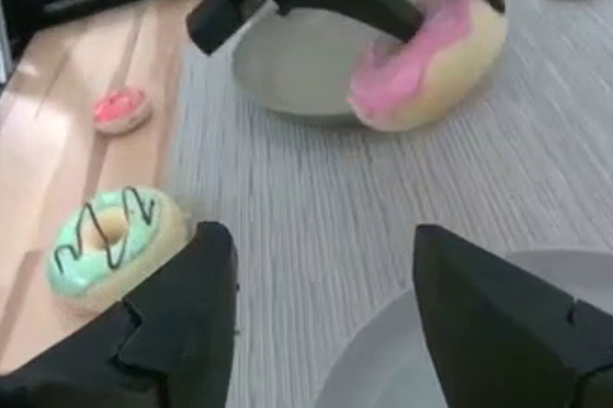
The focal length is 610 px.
Where would you grab the pink iced donut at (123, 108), its left or right side, to pull it out toward the nearest side edge of the image?
Answer:
left
If a plan requires the pink iced donut to be left of the gripper in the camera view, is that requirement met?
Answer:
yes
